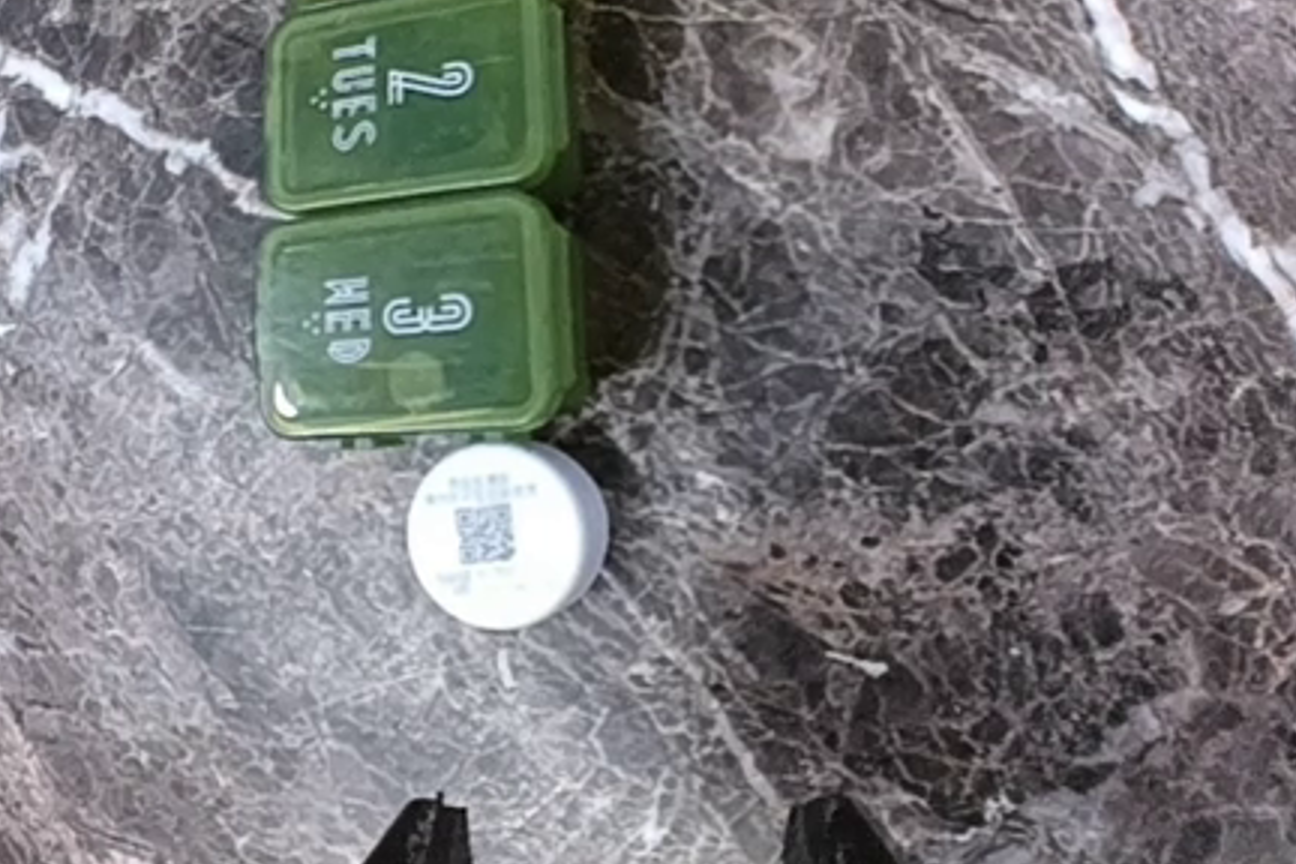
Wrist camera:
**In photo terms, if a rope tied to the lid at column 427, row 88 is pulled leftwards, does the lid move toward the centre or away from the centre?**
away from the centre

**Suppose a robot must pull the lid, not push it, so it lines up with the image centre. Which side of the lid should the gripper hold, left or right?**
right

